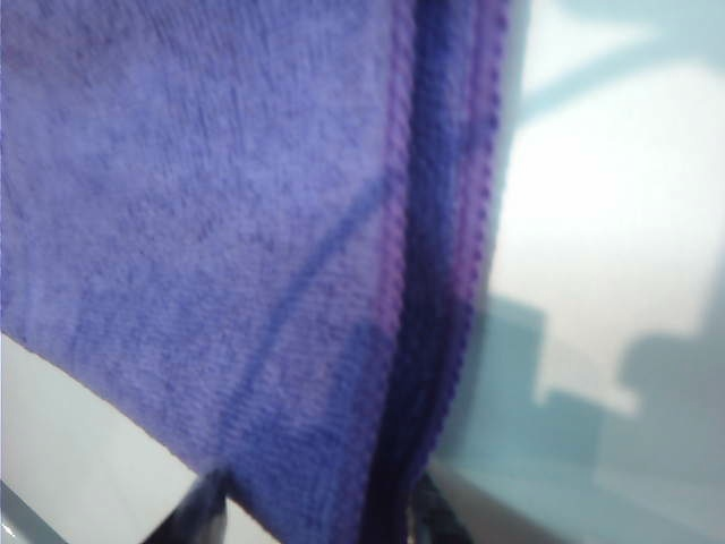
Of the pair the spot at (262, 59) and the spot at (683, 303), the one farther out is the spot at (262, 59).
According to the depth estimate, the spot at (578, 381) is 8.6 centimetres from the camera.
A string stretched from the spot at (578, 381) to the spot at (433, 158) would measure 4.4 centimetres.
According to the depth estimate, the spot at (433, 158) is 8.4 centimetres from the camera.
